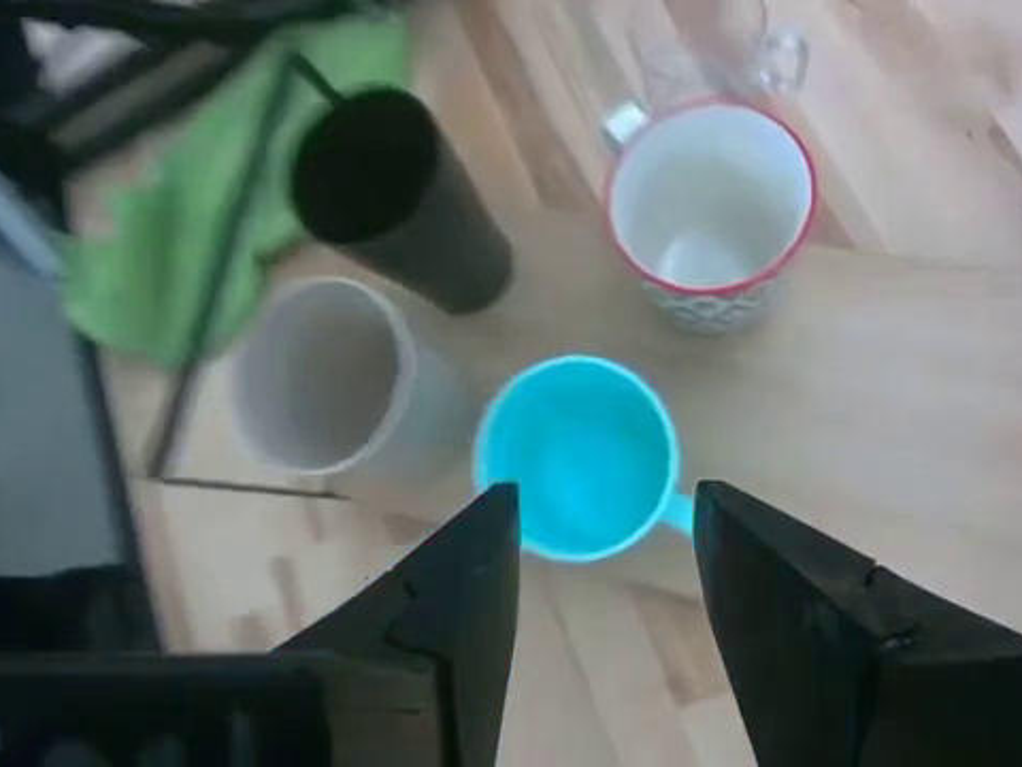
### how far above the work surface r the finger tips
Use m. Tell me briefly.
The tool tip's height over the work surface is 0.266m.

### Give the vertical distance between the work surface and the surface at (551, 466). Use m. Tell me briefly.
Relative to the work surface, the height of the surface at (551, 466) is 0.016m.

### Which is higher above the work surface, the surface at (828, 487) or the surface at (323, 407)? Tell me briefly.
The one that's higher is the surface at (323, 407).

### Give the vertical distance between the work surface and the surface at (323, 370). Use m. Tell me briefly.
Relative to the work surface, the height of the surface at (323, 370) is 0.078m.

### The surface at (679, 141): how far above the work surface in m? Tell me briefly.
The surface at (679, 141) is 0.090m above the work surface.

